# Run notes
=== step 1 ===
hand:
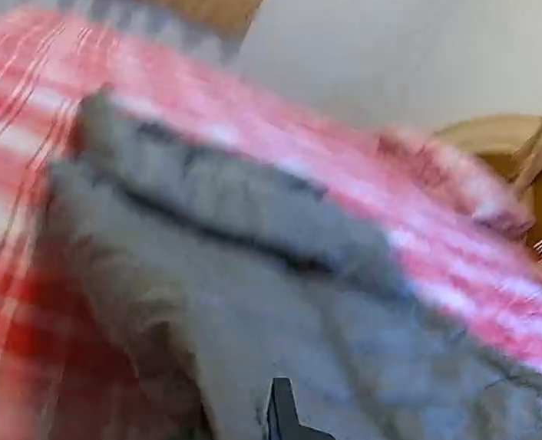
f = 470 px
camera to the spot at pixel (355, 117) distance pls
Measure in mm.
2734 millimeters

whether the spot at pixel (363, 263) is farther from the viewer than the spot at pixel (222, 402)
Yes

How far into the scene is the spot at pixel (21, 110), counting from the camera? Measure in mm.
516 millimeters

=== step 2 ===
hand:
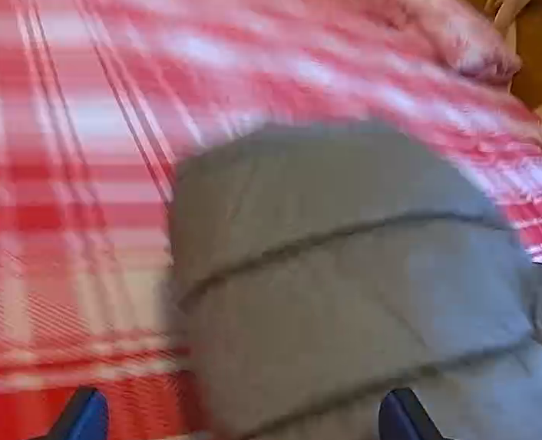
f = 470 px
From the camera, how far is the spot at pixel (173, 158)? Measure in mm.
350 millimeters

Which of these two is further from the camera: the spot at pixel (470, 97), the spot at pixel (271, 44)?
The spot at pixel (470, 97)

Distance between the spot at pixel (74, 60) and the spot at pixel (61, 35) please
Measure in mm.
57 millimeters

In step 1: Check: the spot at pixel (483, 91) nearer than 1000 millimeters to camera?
No

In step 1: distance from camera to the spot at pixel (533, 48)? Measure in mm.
1802 millimeters

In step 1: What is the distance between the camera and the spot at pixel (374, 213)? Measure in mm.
902 millimeters

